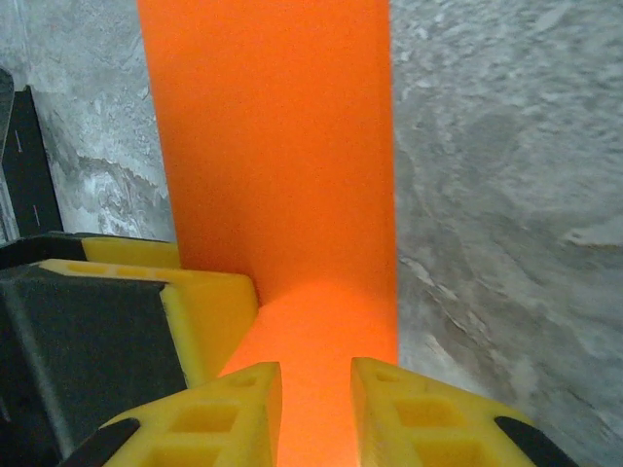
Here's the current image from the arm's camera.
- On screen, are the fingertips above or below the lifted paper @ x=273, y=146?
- Below
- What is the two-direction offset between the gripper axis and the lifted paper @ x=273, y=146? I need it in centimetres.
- Left 1.3 centimetres / up 4.6 centimetres
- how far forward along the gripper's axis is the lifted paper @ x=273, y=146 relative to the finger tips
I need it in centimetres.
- 5.1 centimetres
